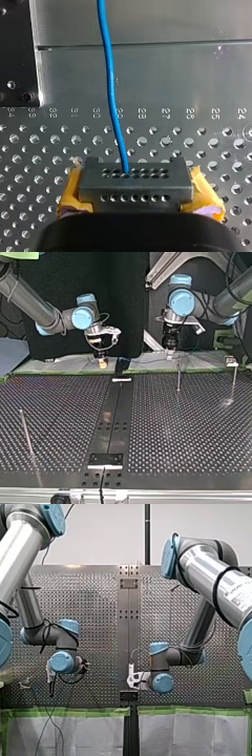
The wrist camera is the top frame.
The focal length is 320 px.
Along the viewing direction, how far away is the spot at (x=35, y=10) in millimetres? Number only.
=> 263
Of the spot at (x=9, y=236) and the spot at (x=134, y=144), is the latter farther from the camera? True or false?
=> false
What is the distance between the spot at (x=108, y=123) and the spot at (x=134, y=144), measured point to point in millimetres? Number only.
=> 29
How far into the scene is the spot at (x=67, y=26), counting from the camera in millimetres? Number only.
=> 263
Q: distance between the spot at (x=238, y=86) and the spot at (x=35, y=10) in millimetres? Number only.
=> 175
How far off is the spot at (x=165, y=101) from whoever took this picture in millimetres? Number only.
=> 261
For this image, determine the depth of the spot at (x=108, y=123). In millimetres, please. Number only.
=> 275
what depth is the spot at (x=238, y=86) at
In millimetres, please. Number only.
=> 248
